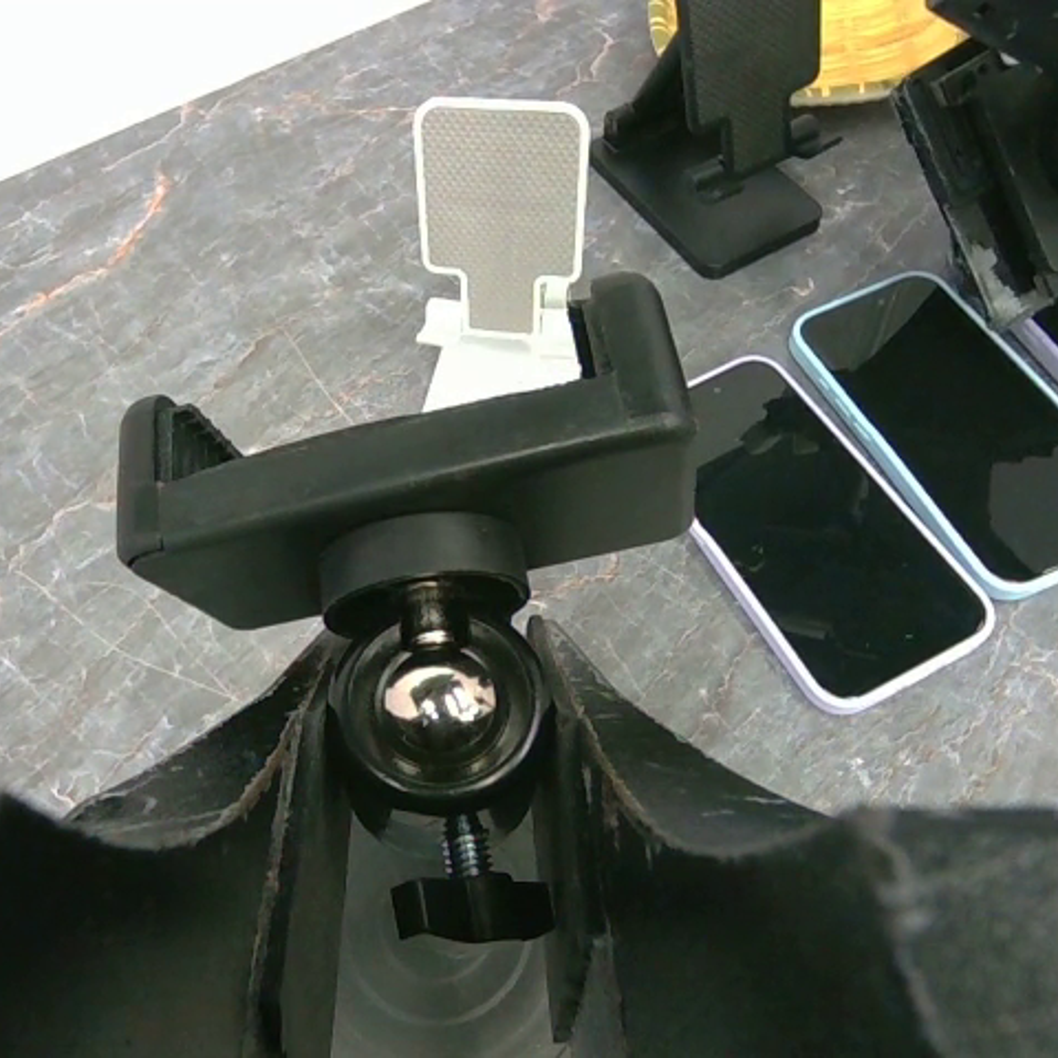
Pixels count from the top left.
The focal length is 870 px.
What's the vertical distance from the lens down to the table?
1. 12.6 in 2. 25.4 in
1
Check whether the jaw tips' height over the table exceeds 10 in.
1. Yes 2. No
2
